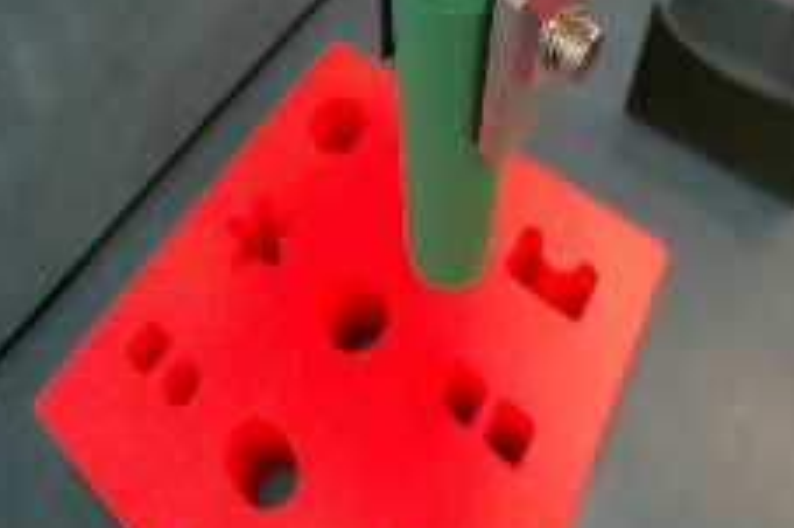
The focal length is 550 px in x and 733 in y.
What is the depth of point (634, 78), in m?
0.38
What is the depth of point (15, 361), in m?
0.33
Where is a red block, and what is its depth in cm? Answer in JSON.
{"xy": [285, 333], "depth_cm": 27.3}
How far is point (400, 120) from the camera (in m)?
0.16
